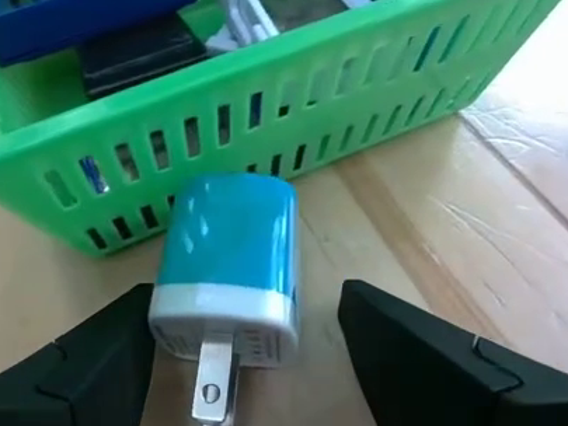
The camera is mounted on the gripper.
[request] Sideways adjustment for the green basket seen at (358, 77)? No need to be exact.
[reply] Just about 0.02 m to the right.
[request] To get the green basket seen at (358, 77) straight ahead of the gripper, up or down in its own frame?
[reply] It's up.
